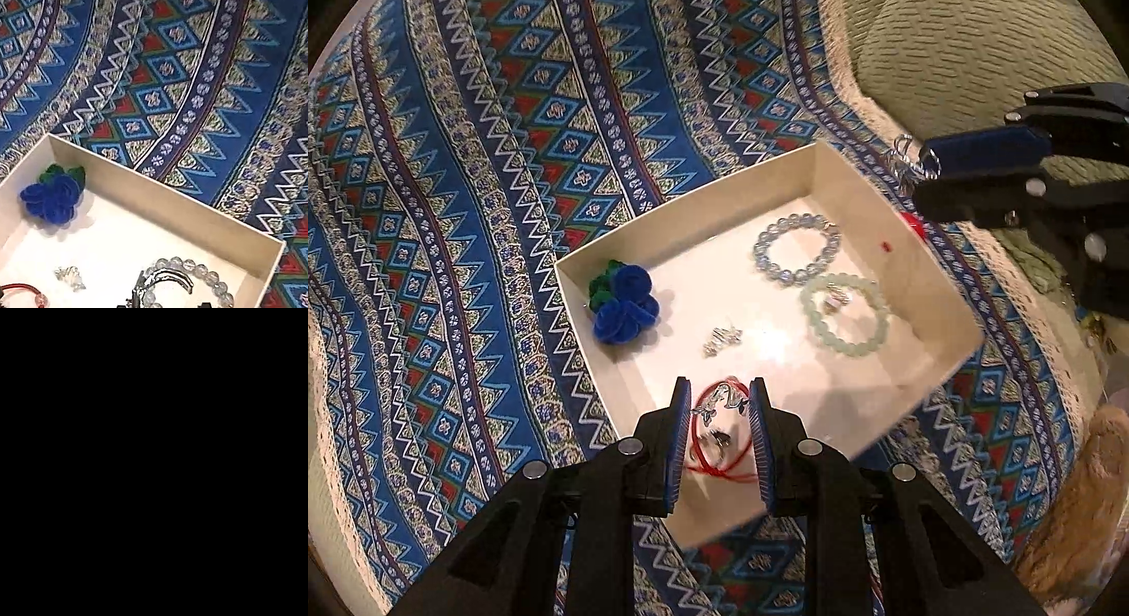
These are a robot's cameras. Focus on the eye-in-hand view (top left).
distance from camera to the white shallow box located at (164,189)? Close to 23.8 centimetres.
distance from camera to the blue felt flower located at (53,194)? Close to 25.6 centimetres.
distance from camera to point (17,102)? Close to 37.3 centimetres.
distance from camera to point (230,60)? Close to 31.2 centimetres.
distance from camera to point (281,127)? Close to 30.6 centimetres.
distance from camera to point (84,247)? Close to 26.1 centimetres.
